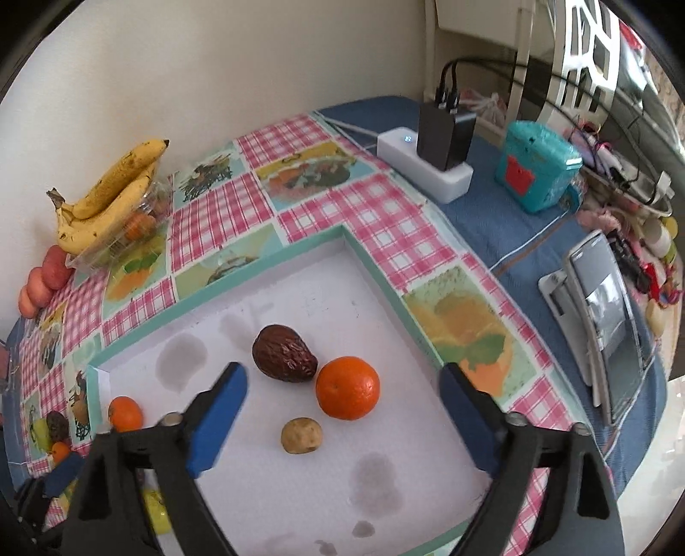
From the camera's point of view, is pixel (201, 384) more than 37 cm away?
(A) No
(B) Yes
(A)
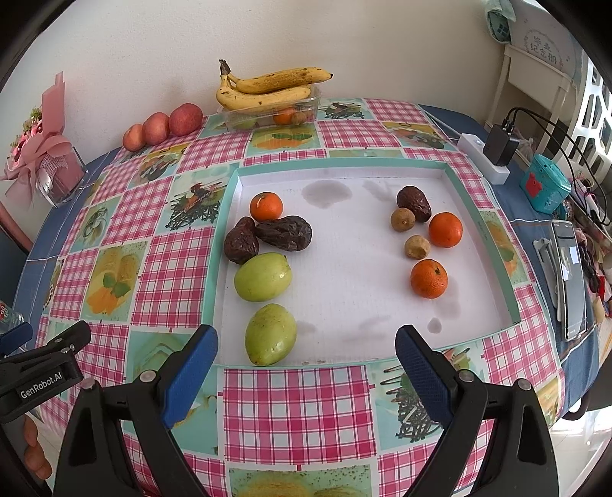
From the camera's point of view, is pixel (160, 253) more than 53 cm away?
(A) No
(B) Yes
(A)
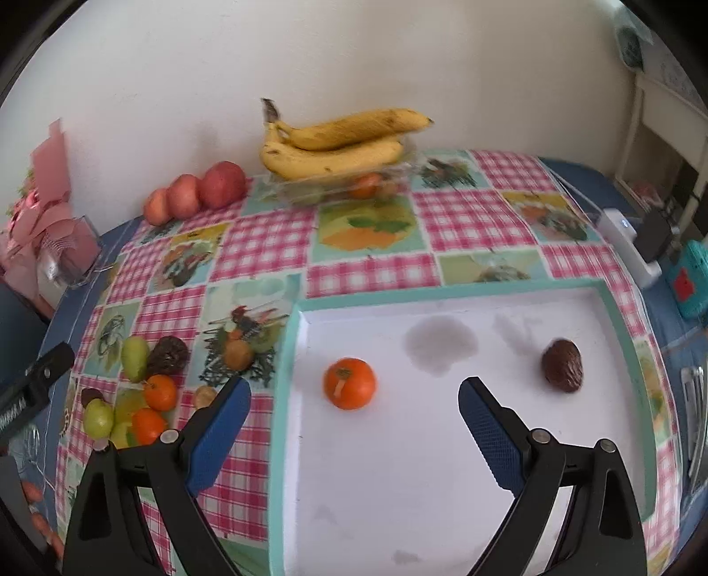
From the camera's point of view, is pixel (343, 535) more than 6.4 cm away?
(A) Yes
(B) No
(A)
